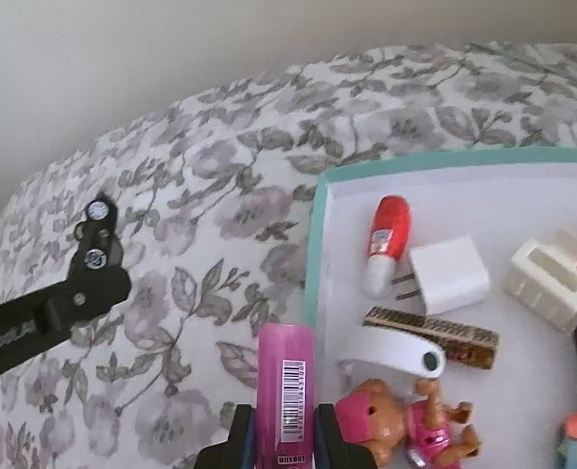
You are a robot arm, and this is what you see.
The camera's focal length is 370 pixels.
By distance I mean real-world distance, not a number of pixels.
- Distance between the point at <136, 462> and the point at <135, 329> please
A rough figure will do.
- 121 mm
- Distance between the point at <306, 370> and the point at <25, 118> please
A rough figure will do.
- 872 mm
- Distance between the point at <299, 98> and the point at <260, 249> please
A rough figure will do.
- 222 mm
- If I'm looking through this camera, how far away is the point at <557, 331>? A rough figure will do.
- 178 mm
- depth of the point at <299, 98>
A rough figure will do.
- 434 mm
- which is deeper the point at <136, 462> or the point at <260, 249>
- The point at <260, 249>
- Could you estimate how far the point at <306, 370> is from the camera? A rough figure will do.
- 112 mm
